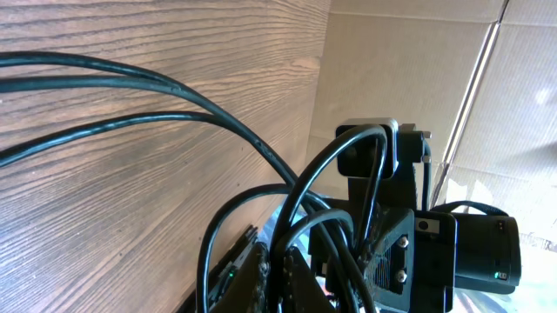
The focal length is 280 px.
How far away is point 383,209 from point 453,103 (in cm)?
74.3

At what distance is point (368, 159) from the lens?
0.673 feet

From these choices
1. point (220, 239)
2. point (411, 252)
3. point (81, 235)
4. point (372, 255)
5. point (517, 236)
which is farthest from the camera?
point (220, 239)

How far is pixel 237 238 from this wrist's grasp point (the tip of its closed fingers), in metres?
0.558

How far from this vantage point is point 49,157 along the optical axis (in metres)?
0.218

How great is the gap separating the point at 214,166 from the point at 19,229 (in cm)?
26.0

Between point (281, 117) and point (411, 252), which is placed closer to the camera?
point (411, 252)

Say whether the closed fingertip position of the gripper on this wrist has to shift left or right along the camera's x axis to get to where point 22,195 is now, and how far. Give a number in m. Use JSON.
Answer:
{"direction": "left", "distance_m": 0.190}

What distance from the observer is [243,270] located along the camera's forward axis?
0.235ft

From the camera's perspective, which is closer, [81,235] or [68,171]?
[68,171]

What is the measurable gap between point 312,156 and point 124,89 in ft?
2.583

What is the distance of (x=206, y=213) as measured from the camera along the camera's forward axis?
46.8cm

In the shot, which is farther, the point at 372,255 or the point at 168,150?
the point at 168,150

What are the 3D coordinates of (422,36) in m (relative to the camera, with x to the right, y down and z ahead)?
(0.383, -0.324, 0.750)

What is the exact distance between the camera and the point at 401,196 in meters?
0.209

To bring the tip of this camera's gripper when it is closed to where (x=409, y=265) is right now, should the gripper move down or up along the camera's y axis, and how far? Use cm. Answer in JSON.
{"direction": "down", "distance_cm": 3.4}

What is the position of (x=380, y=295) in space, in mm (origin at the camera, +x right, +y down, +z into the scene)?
(55, 75, 153)

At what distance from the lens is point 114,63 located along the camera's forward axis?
0.810 feet

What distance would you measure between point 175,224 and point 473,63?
0.808 m

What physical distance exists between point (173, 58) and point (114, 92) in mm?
81

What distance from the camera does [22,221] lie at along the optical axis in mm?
213

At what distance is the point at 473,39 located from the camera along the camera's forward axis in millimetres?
714

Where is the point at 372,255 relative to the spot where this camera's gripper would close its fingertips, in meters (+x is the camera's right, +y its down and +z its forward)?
(0.049, 0.017, 0.050)

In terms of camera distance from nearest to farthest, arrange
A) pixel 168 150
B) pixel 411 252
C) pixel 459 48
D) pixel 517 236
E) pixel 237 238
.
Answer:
pixel 411 252 < pixel 517 236 < pixel 168 150 < pixel 237 238 < pixel 459 48

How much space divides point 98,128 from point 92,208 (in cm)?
7.8

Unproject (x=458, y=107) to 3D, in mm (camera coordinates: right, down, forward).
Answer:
(498, -138, 782)

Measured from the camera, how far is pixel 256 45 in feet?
1.553
